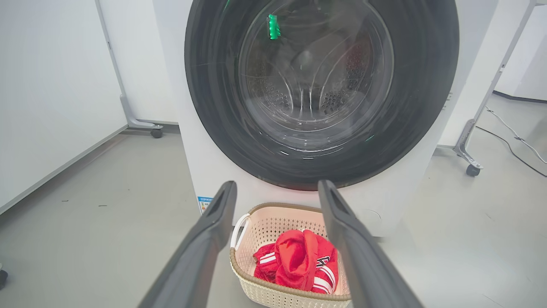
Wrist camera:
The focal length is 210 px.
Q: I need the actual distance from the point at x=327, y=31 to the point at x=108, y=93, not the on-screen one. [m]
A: approx 0.908 metres
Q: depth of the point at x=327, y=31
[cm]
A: Its depth is about 36.5 centimetres.
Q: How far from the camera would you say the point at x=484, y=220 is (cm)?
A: Roughly 65.2 centimetres from the viewpoint.
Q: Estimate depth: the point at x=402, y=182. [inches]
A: The camera is 17.5 inches from the point at x=402, y=182.
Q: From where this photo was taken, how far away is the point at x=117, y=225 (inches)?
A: The camera is 22.1 inches from the point at x=117, y=225.
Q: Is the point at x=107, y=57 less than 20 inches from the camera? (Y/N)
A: N
